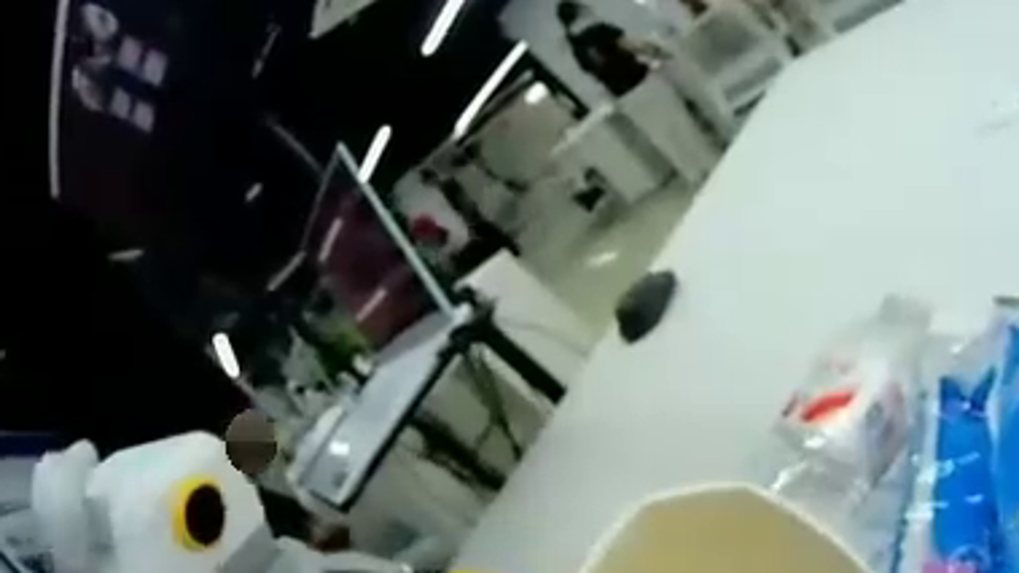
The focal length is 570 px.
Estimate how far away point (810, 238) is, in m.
0.473
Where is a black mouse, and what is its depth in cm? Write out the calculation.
Position in the image: (649, 294)
Edge pixels: (619, 331), (674, 275)
Apparent size = √((674 − 619)² + (331 − 275)²) = 78 px
Actual size ≈ 9.0 cm
Depth = focal length × actual size / apparent size = 570 × 9.0 / 78 = 65.8 cm
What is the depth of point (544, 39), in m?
4.585
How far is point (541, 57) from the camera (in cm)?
468.3
